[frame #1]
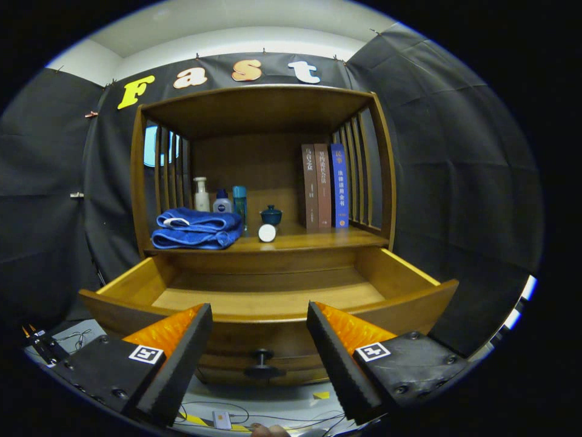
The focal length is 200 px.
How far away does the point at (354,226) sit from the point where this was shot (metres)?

0.553 m

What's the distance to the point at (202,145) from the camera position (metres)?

0.624 m

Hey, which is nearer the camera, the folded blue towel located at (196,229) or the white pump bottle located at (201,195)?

the folded blue towel

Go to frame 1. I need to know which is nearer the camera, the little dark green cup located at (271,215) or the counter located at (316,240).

the counter

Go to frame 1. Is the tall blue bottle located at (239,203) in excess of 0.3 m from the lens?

yes

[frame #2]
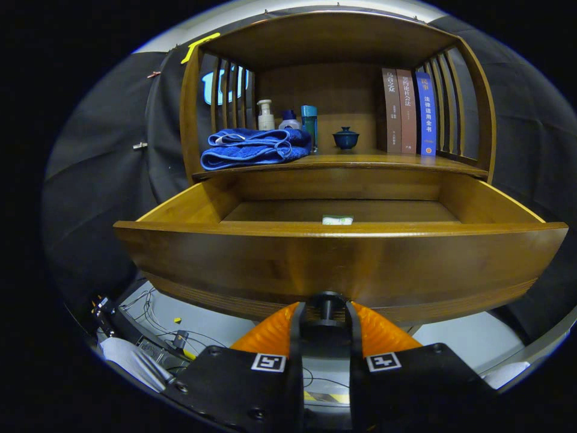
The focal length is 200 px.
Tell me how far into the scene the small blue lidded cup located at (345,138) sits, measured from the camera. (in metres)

0.436 m

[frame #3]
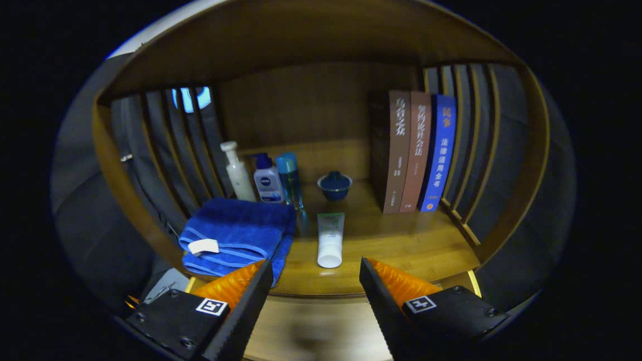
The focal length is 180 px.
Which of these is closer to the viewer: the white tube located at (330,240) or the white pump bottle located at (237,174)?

the white tube

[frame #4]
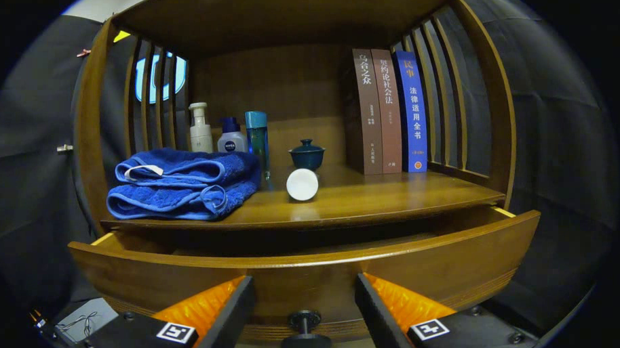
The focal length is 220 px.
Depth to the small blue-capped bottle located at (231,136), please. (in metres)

0.403 m

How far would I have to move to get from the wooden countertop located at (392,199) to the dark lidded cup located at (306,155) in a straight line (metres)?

0.210 m

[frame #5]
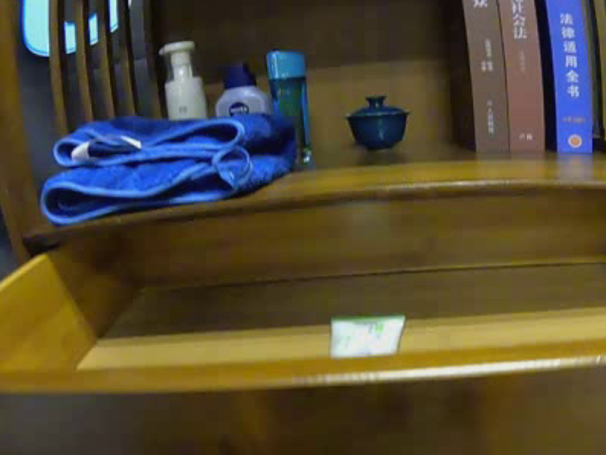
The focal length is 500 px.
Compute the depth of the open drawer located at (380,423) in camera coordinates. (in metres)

0.131 m

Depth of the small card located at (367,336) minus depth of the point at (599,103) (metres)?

-0.115 m

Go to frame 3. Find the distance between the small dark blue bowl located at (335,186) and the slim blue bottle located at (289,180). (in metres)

0.094 m

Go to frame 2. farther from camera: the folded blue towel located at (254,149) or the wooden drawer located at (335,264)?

the folded blue towel

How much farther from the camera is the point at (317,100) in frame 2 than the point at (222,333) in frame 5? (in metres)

0.123 m

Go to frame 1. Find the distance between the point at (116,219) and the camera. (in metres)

0.845 m

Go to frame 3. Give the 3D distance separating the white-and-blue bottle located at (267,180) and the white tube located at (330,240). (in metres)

0.202 m

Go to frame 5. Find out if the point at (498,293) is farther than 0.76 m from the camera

no

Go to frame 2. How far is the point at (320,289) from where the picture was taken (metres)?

0.129 m

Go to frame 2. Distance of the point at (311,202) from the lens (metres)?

0.407 m

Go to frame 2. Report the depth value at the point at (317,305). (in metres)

0.129 m

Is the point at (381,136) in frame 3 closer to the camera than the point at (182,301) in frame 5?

yes

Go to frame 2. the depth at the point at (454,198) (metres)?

0.280 m

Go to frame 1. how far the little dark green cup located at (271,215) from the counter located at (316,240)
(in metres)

0.199 m

